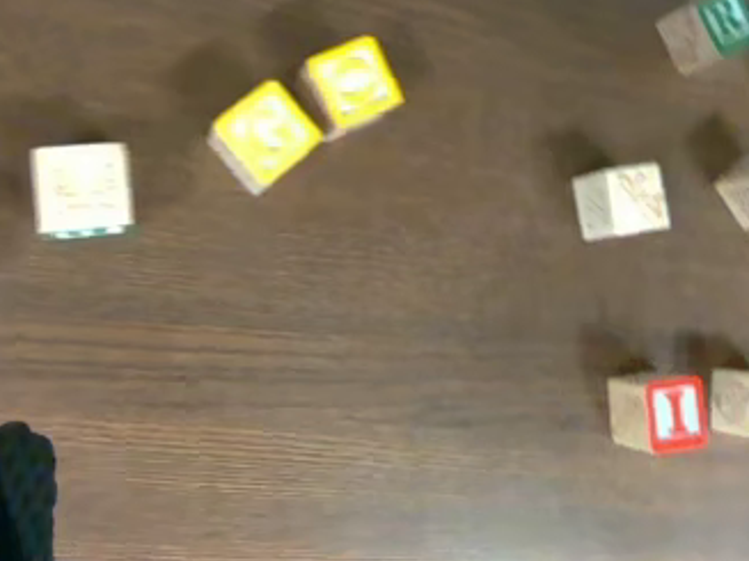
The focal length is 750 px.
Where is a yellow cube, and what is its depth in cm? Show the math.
Location: (264, 131)
Edges: (227, 165), (298, 107)
Apparent size = √((298 − 227)² + (165 − 107)²) = 92 px
Real size ≈ 3.6 cm
Depth = focal length × real size / apparent size = 750 × 3.6 / 92 = 29.3 cm
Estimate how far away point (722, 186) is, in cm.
38.6
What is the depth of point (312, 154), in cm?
32.3
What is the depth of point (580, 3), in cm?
38.0
